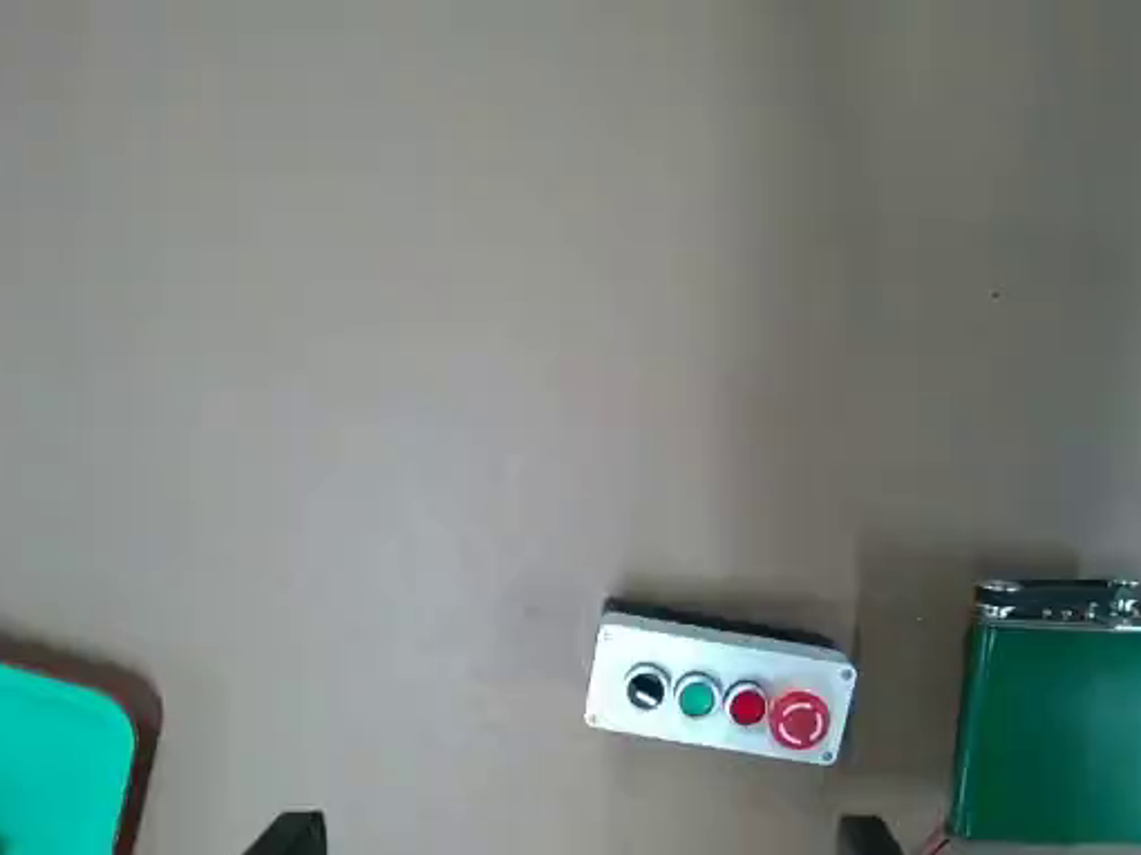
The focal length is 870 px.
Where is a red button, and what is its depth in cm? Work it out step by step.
Pixel: (797, 715)
Edge pixels: (770, 720), (828, 720)
Span in the image = 828 − 770 = 58 px
True span ≈ 3.7 cm
Distance from the camera = focal length × true span ÷ span in the image = 870 × 3.7 ÷ 58 = 55.5 cm
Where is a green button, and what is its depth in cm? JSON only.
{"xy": [699, 697], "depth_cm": 55.6}
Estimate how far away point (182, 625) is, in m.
0.622
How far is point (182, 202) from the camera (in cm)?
56.9
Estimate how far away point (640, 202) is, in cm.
57.3
